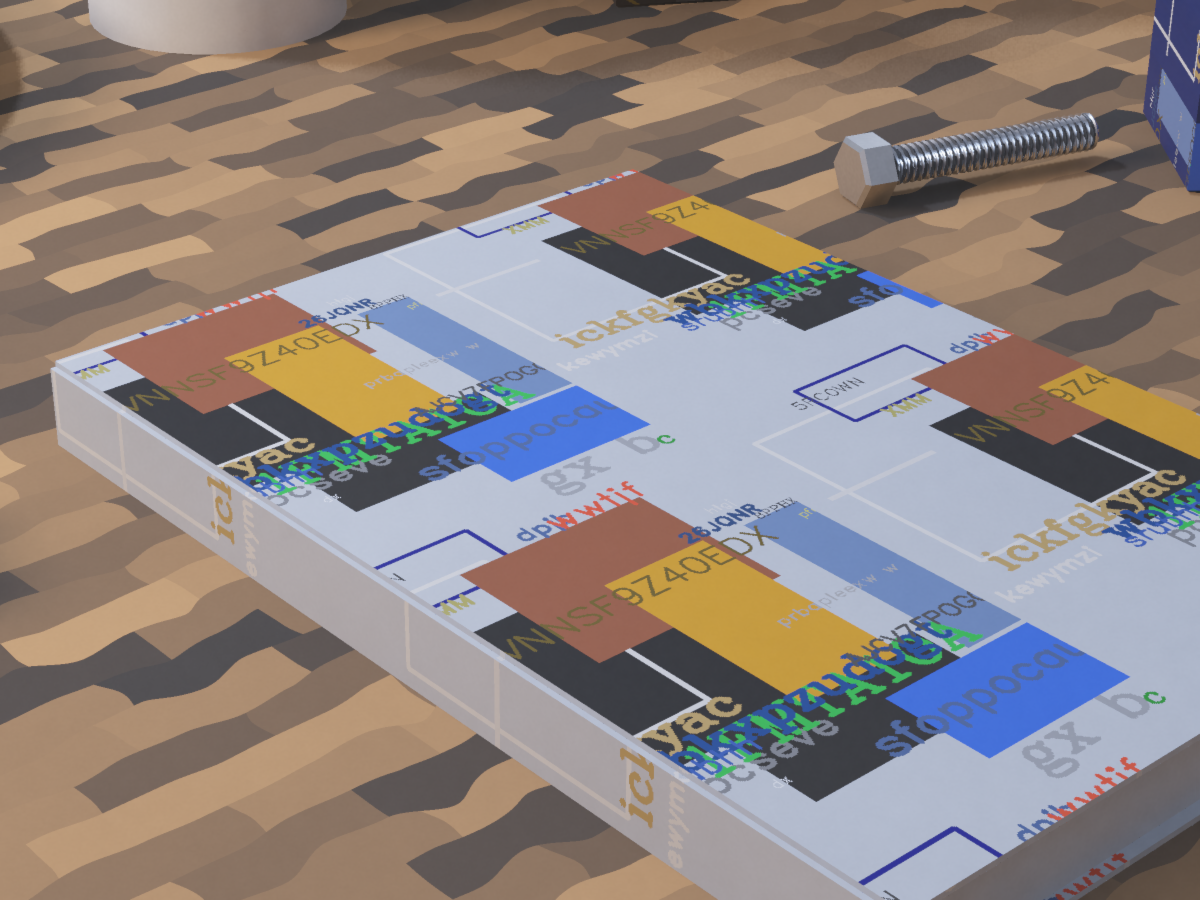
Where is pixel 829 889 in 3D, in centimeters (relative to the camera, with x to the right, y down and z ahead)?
(2.6, 5.0, 29.2)

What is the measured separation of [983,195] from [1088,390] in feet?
0.375

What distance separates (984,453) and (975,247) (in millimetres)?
111

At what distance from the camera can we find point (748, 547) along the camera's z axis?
35.4cm

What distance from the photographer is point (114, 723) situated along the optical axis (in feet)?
1.118

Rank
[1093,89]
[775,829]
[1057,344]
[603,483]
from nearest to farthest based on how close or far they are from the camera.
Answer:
[775,829]
[603,483]
[1057,344]
[1093,89]

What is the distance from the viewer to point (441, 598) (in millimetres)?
342

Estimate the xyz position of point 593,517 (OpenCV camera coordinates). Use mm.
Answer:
(-1, 10, 361)

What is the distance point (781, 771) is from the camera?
308 mm

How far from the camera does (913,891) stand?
28.7cm

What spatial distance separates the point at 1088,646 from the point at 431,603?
87 mm

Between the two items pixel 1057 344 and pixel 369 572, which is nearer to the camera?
pixel 369 572

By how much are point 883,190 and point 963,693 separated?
0.626 feet

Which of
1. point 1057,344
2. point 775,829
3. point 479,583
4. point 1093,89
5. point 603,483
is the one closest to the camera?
point 775,829

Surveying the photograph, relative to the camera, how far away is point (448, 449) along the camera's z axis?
378 millimetres

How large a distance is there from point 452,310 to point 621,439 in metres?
0.052

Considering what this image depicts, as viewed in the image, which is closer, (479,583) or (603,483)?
(479,583)

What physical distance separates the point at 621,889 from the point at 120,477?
125mm

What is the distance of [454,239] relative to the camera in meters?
0.446

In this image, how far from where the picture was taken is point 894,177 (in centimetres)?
49.4

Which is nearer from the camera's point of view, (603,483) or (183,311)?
(603,483)

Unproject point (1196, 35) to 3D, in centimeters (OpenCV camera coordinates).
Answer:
(11.7, -8.1, 49.8)

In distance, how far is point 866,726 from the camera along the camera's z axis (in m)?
0.316
